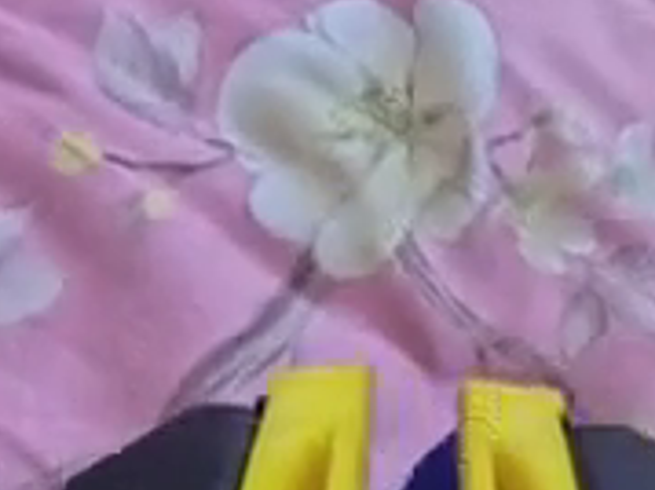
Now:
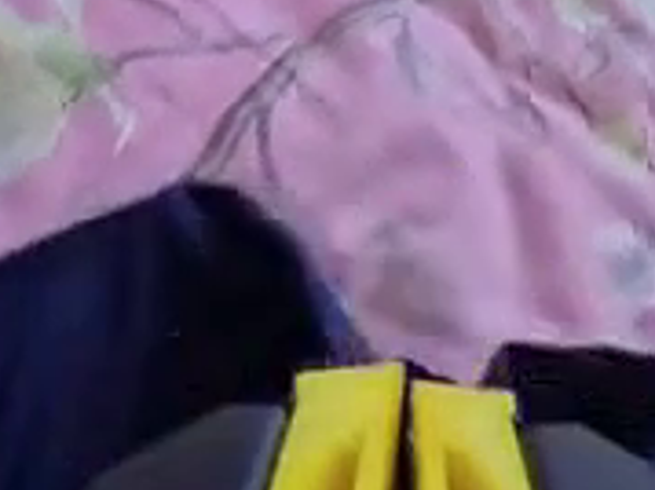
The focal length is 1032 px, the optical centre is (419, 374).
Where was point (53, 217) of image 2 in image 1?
out of view
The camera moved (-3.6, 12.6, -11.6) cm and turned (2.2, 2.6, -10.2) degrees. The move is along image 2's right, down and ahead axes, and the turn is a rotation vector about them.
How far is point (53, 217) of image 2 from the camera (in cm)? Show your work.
Same point in image 1: out of view, so can't triangulate
Depth ≈ 28.2 cm
